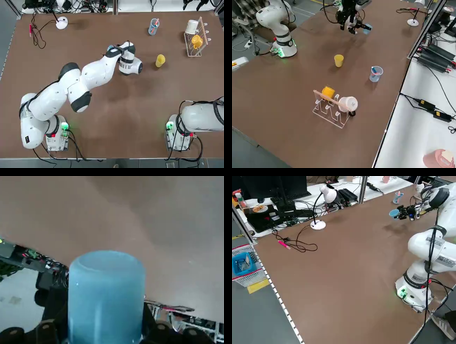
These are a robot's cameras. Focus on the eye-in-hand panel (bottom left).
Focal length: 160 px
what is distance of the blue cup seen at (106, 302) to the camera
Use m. 0.101 metres
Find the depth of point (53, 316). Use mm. 1090 millimetres
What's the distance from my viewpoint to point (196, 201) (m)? 0.131 metres
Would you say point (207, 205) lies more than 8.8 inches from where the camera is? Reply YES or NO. NO
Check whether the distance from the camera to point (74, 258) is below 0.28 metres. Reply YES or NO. NO
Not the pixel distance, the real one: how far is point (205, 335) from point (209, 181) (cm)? 10.2 centimetres
